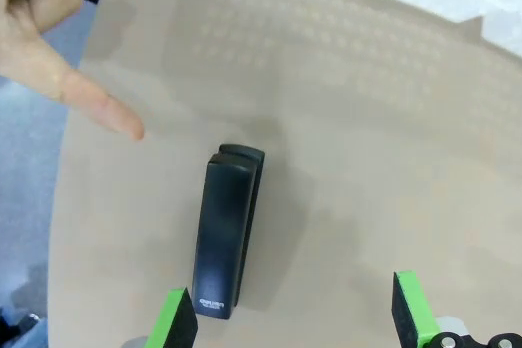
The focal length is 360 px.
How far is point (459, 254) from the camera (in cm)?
25.9
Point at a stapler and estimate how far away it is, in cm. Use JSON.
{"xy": [227, 232], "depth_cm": 21.5}
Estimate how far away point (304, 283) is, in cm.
26.8
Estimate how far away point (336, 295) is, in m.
0.27
